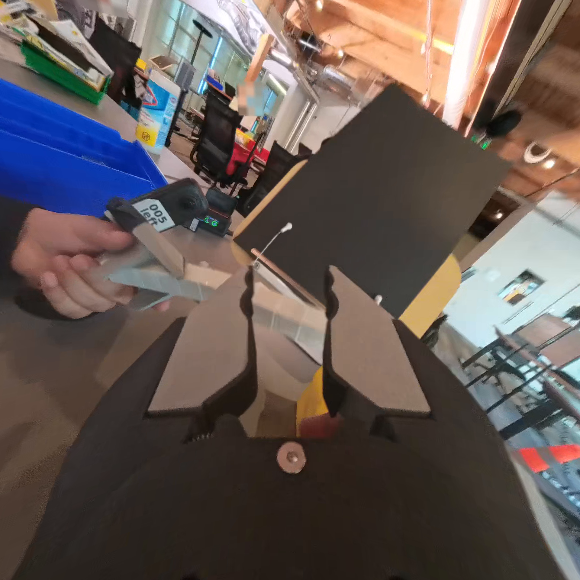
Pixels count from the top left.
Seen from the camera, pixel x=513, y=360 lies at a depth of 3567 millimetres.
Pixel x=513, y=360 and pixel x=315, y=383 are 4693 millimetres apart.
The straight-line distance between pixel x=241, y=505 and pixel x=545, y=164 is 6162 millimetres.
